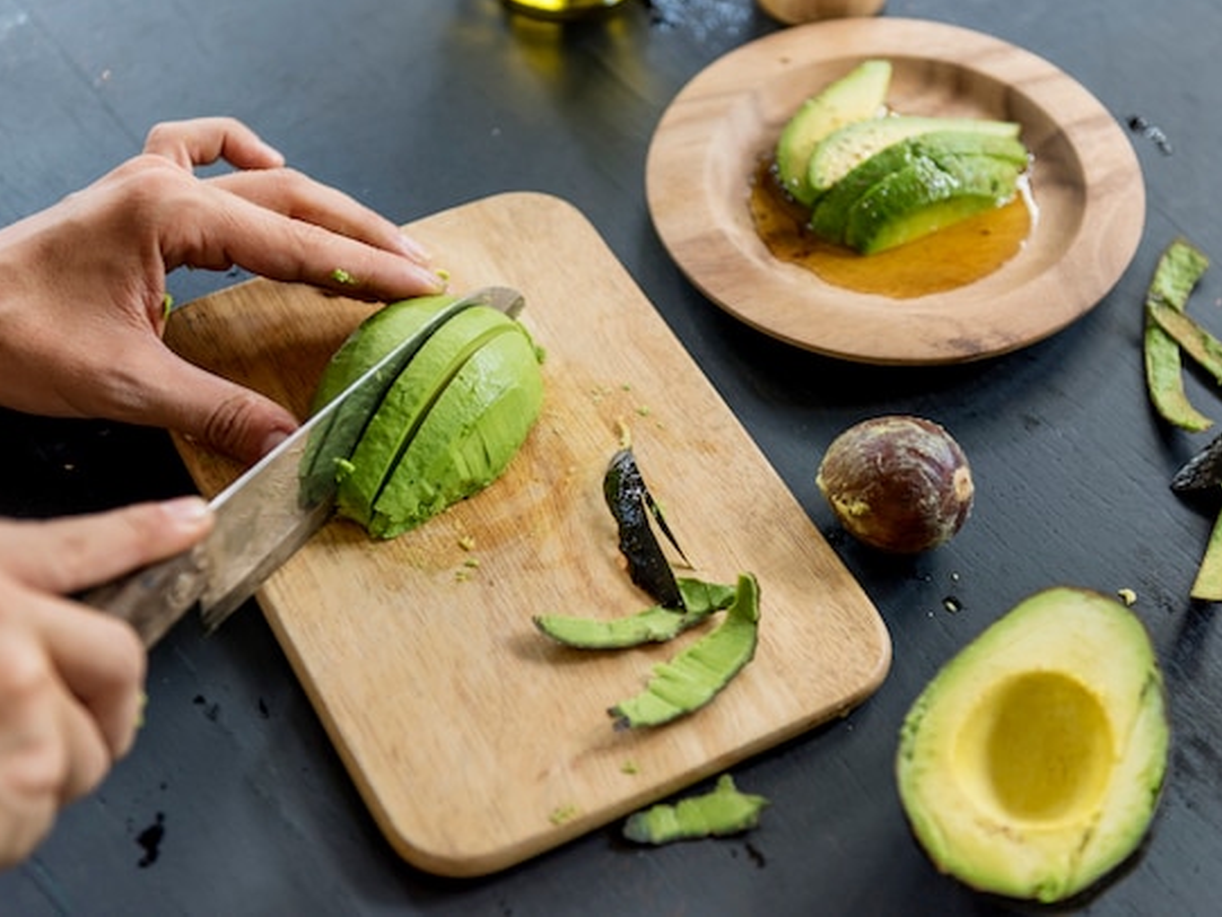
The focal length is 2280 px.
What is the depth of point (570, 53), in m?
1.040
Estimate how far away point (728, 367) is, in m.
0.895
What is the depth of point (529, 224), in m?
0.922
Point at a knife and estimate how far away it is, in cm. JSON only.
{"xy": [272, 504], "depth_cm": 78.1}
